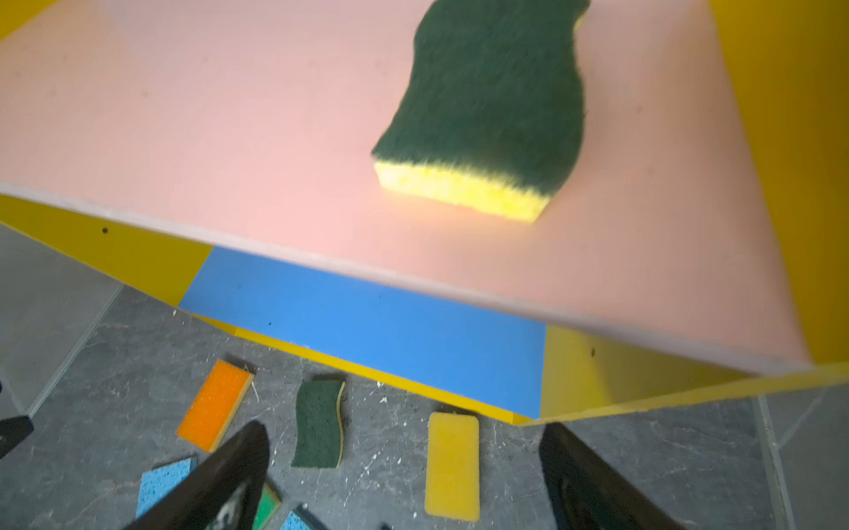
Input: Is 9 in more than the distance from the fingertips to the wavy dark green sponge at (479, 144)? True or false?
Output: true
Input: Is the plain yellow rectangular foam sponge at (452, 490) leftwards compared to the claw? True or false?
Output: false
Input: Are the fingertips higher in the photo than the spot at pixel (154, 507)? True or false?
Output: true
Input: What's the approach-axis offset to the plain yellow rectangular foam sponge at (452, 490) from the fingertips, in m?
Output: 0.160
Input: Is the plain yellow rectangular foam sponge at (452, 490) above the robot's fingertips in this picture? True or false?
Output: false
